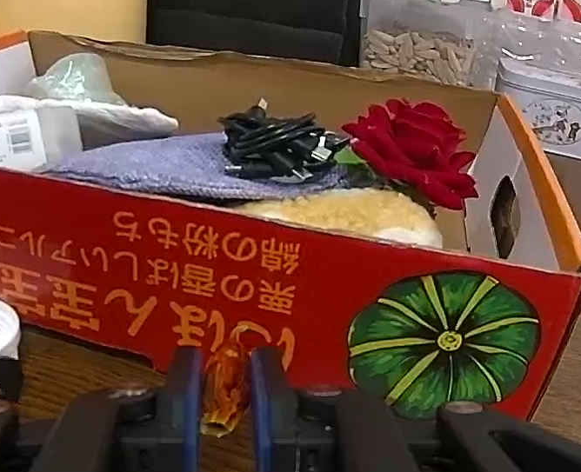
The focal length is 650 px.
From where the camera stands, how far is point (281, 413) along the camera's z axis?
0.327 feet

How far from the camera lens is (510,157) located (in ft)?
1.041

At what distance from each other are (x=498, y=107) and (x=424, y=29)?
7.12 inches

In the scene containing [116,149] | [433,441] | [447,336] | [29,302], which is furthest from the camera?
[116,149]

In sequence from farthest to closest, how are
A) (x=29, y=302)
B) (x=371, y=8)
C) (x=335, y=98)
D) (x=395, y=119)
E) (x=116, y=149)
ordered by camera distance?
(x=371, y=8) → (x=335, y=98) → (x=116, y=149) → (x=395, y=119) → (x=29, y=302)

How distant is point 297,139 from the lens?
25.6cm

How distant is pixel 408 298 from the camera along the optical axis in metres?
0.190

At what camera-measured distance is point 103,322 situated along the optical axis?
8.63 inches

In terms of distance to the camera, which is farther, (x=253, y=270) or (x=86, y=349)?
(x=86, y=349)

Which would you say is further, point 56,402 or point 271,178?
point 271,178

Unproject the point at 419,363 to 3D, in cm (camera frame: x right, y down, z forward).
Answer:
(4.1, 4.0, 20.1)

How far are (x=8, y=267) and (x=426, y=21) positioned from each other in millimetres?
418

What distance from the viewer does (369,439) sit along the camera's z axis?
0.084 meters

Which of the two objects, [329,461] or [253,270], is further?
[253,270]

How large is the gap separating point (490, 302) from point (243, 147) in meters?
0.122

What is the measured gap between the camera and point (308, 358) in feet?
0.682

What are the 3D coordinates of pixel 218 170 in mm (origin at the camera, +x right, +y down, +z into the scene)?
(-28, -26, 252)

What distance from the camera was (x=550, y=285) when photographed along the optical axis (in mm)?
180

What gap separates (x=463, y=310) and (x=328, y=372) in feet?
0.162

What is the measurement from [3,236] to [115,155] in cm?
6.8

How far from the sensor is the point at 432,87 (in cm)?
38.2

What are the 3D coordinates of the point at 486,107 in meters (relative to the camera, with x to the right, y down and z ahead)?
(0.121, -0.077, 0.380)

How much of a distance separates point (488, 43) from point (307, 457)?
52.3cm
